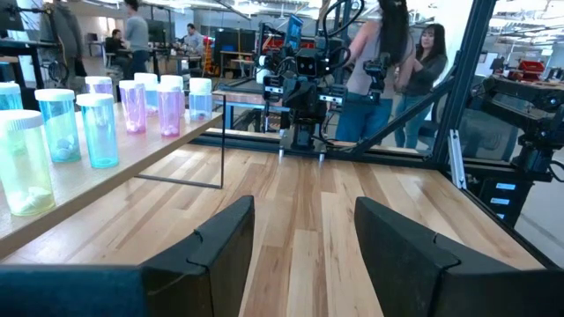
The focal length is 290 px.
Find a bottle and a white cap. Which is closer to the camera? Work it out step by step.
Bottle: at (24, 171), depth: about 17.1 cm
White cap: at (46, 95), depth: about 23.4 cm
Compare the depths: 17.1 < 23.4
Answer: bottle
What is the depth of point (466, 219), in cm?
50.9
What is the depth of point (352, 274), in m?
0.360
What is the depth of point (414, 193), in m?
0.599
